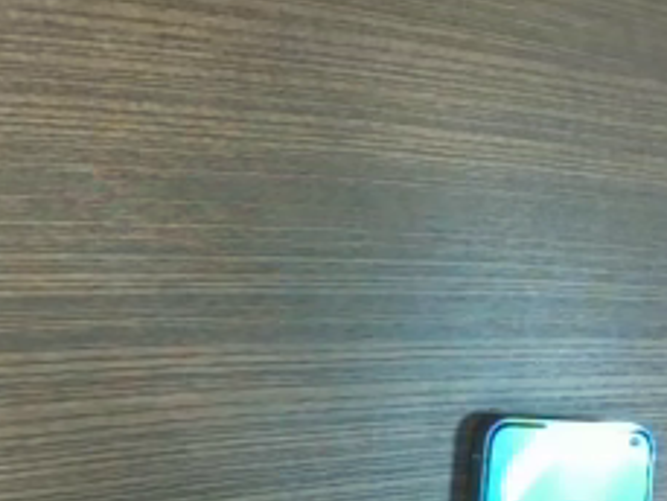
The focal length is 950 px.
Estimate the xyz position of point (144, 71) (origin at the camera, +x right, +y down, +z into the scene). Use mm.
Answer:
(-52, -49, 254)

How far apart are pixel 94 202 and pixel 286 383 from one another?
0.076 metres

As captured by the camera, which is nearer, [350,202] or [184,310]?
[184,310]

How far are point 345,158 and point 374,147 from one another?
1.1 centimetres

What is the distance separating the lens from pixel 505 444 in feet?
0.987

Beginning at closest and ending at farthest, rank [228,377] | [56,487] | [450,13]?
1. [56,487]
2. [228,377]
3. [450,13]

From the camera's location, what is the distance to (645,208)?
341mm

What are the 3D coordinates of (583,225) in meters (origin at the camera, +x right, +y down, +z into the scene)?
(0.085, -0.009, 0.328)

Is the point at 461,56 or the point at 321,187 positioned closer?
the point at 321,187

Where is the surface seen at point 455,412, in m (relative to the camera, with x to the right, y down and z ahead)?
(0.038, 0.051, 0.301)

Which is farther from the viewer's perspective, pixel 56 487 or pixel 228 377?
pixel 228 377

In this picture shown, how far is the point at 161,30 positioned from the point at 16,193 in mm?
60

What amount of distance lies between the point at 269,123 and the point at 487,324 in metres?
0.098

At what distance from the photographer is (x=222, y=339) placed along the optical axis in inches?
10.39

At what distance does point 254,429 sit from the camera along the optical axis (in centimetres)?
26.8

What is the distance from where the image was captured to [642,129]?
0.342 m

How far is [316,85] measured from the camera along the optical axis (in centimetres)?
27.9

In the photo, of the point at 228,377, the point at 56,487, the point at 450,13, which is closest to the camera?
the point at 56,487

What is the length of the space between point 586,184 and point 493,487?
0.108 metres

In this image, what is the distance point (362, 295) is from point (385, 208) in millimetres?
28

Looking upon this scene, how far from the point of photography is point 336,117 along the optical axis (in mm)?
282

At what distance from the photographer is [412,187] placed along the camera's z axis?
0.967 feet

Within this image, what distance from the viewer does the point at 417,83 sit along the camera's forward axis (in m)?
0.296
